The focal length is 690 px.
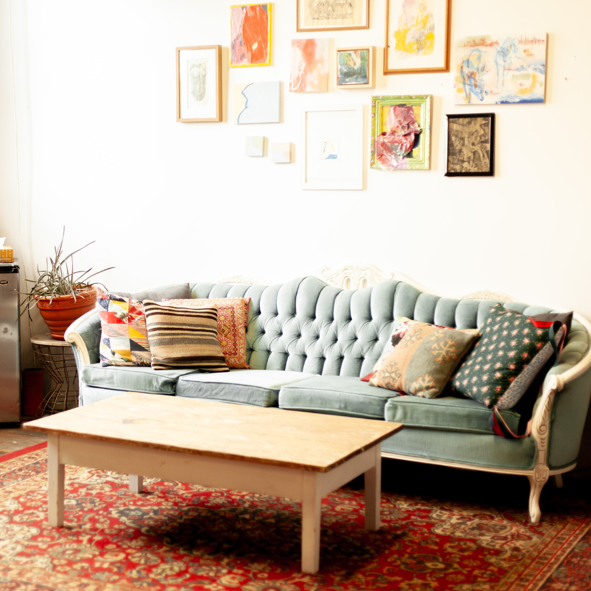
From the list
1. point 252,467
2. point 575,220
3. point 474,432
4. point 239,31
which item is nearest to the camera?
point 252,467

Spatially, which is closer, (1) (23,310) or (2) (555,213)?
(2) (555,213)

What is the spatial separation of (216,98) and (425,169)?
1332 mm

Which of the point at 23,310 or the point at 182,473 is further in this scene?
the point at 23,310

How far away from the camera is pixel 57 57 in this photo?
14.8 feet

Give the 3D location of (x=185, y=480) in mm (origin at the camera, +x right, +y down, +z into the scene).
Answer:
(-381, 639, 2387)

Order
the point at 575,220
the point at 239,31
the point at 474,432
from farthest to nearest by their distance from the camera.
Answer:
1. the point at 239,31
2. the point at 575,220
3. the point at 474,432

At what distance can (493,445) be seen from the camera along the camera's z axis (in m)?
2.80

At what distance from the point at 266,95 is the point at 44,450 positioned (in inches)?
91.8

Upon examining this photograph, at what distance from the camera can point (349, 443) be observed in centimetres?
235

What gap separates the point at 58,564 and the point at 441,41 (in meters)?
3.01

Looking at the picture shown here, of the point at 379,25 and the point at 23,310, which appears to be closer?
the point at 379,25

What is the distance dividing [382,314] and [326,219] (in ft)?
2.38

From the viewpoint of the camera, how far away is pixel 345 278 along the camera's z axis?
3855 millimetres

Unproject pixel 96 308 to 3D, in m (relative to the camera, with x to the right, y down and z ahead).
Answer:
(-1.13, 0.08, 3.91)

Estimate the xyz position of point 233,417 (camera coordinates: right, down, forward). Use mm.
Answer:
(-239, 473, 2688)

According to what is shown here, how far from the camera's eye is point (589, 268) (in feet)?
11.2

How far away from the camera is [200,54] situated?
13.5 feet

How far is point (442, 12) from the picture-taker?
360 centimetres

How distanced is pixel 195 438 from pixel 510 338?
1.37 metres

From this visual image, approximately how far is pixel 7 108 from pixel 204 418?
3.03 meters

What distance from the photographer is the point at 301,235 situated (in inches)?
159

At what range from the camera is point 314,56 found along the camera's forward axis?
3.89 m
